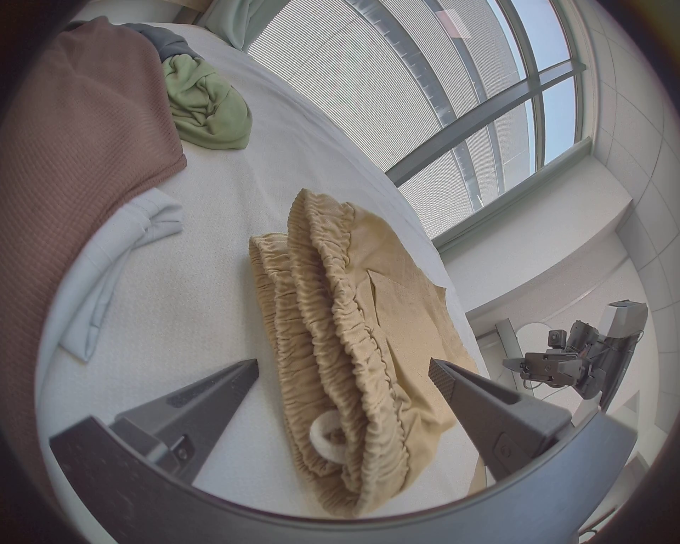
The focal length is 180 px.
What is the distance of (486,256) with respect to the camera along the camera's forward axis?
1.608m

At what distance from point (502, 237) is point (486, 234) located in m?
0.184

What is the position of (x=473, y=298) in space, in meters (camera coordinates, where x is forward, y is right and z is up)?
(1.640, 1.391, -0.276)

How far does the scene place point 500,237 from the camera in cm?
152.3

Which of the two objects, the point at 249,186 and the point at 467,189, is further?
the point at 467,189

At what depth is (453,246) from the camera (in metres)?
1.861

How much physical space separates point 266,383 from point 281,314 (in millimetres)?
37

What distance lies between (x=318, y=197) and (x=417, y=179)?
156.0cm

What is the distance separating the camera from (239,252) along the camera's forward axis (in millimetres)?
103

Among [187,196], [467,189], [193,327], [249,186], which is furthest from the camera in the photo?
[467,189]

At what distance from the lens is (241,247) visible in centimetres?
10.6

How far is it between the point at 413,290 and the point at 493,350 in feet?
8.543

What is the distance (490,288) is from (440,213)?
3.028 feet

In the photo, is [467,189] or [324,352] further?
[467,189]

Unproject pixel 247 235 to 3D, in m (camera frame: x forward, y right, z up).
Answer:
(0.113, -0.061, 0.025)

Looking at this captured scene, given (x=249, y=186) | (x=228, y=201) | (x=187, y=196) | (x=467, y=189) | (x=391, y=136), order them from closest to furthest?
1. (x=187, y=196)
2. (x=228, y=201)
3. (x=249, y=186)
4. (x=391, y=136)
5. (x=467, y=189)

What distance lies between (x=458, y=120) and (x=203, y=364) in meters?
1.768

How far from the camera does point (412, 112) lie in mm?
944

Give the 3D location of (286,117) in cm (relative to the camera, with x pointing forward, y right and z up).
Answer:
(27.5, -10.1, 29.3)

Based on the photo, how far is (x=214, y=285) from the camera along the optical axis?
8.3 centimetres

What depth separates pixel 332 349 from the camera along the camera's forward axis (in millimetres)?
68

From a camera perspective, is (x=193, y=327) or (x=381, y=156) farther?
(x=381, y=156)

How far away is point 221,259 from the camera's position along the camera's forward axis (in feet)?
0.302
